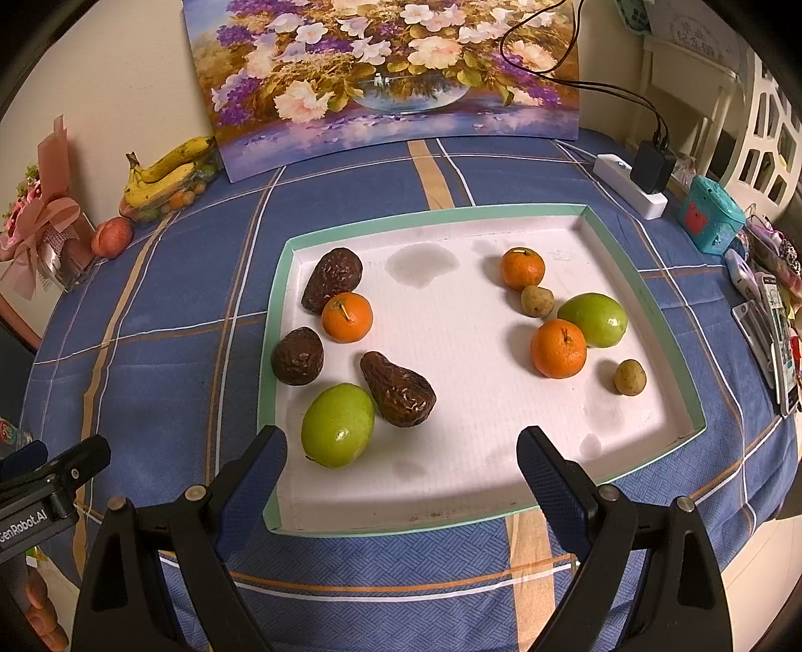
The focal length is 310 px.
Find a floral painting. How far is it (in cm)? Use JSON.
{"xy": [271, 118], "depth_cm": 33.9}
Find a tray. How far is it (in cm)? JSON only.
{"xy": [446, 320], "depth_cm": 22.5}
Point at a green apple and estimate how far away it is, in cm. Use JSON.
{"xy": [338, 422], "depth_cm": 16.0}
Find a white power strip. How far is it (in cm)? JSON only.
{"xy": [611, 168], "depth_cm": 29.6}
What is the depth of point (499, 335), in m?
0.214
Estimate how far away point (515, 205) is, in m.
0.246
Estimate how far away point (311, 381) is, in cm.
19.9
